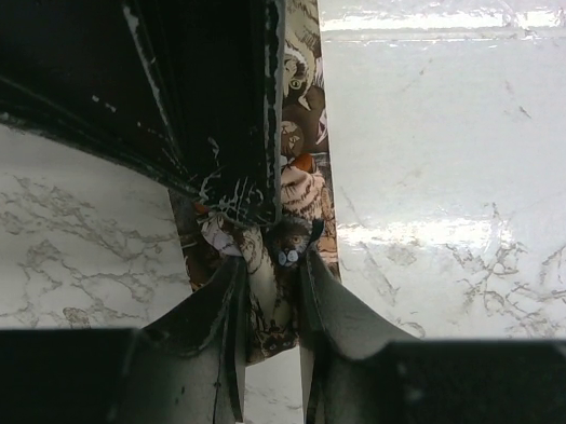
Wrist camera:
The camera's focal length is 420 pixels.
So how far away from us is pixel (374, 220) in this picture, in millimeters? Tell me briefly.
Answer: Pixel (374, 220) is at a depth of 165 millimeters.
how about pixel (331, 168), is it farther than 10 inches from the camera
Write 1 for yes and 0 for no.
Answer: 0
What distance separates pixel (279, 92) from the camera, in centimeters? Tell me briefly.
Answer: The depth of pixel (279, 92) is 8.3 centimeters.
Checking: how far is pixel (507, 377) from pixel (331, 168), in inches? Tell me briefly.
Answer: Pixel (507, 377) and pixel (331, 168) are 5.2 inches apart.
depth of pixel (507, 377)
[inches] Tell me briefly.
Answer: The estimated depth of pixel (507, 377) from the camera is 1.3 inches.
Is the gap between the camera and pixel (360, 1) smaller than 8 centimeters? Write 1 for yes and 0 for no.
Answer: 0
